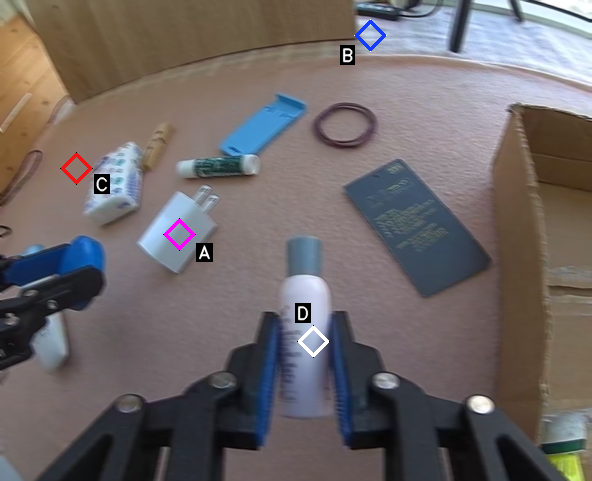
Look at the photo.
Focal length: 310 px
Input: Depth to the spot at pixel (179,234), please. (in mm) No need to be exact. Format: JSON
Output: {"value_mm": 198}
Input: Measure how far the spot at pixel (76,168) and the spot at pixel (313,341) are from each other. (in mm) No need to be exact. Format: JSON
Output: {"value_mm": 403}
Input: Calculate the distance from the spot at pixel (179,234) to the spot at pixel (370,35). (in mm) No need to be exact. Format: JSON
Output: {"value_mm": 318}
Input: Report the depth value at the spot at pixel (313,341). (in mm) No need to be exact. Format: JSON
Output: {"value_mm": 111}
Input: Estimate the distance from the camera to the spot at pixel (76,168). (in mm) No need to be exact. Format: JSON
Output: {"value_mm": 339}
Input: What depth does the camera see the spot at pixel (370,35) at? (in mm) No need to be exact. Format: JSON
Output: {"value_mm": 310}
